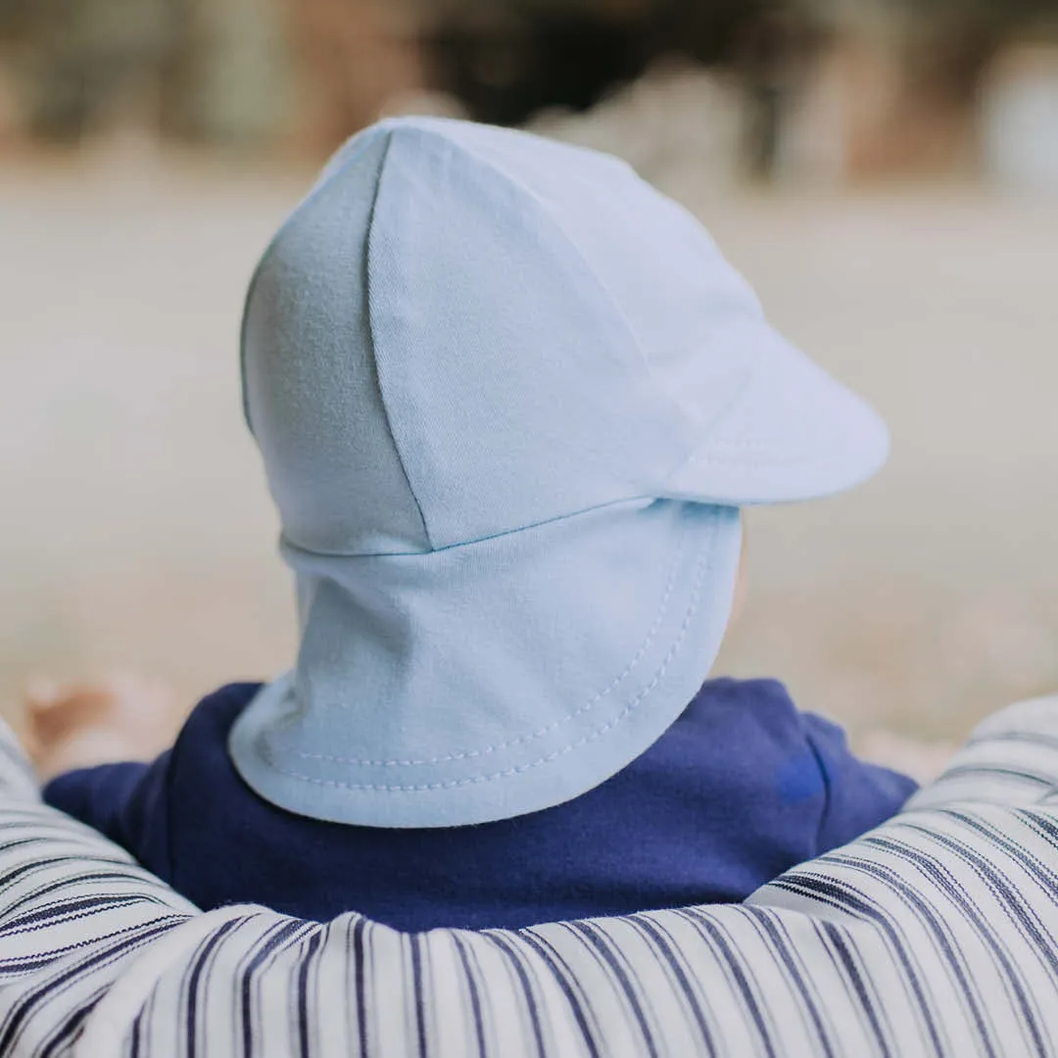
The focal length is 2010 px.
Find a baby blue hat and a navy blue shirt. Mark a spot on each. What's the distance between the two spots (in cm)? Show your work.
Baby blue hat: at (504, 473), depth ~ 61.2 cm
Navy blue shirt: at (520, 863), depth ~ 61.0 cm
Gap across the image ~ 11.9 cm
Depth gap = 61.2 - 61.0 = 0.2 cm
Straight-line distance = sqrt(gap across the image**2 + depth gap**2) = sqrt(11.9**2 + 0.2**2) = 11.9 cm
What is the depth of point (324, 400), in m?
0.621
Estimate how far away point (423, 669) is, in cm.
61.3
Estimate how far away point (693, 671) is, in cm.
63.5
